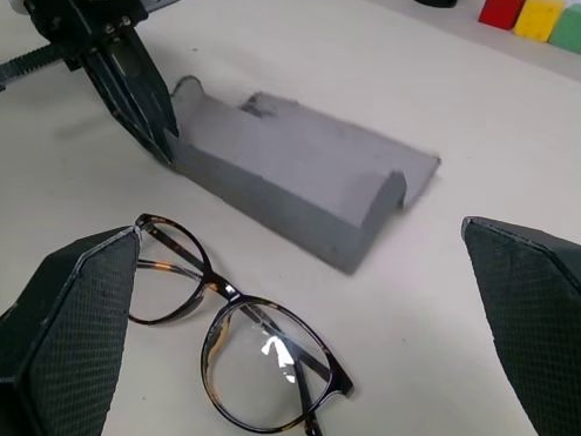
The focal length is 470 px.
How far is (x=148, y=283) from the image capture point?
0.221 meters

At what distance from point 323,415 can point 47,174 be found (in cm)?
20.6

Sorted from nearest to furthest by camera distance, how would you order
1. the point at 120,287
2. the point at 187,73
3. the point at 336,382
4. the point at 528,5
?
the point at 120,287 < the point at 336,382 < the point at 187,73 < the point at 528,5

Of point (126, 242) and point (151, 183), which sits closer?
point (126, 242)

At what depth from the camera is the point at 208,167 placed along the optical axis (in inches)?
10.45

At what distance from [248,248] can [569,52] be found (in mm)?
488

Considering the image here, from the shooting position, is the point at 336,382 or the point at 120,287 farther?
the point at 336,382

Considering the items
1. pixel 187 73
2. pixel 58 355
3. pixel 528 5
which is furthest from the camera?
pixel 528 5

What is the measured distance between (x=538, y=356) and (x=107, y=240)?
7.7 cm

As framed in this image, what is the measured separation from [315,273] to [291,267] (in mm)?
12

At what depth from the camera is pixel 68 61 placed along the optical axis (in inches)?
10.47

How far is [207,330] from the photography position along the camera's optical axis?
0.676 feet

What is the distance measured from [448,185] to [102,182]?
215mm

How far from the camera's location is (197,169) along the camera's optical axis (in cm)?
27.1

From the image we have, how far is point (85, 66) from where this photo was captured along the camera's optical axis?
262 mm

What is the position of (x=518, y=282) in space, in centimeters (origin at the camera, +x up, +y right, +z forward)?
(-1.1, 4.0, 8.5)

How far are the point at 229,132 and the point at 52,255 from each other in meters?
0.255

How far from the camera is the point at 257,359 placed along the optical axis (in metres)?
0.198

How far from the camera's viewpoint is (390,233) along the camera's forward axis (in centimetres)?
26.5

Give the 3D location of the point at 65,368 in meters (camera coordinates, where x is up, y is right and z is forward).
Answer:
(-0.021, -0.032, 0.064)

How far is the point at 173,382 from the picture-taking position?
0.186 m

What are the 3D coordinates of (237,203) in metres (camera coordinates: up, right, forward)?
(0.008, -0.030, 0.264)

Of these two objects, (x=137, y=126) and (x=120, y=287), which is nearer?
(x=120, y=287)
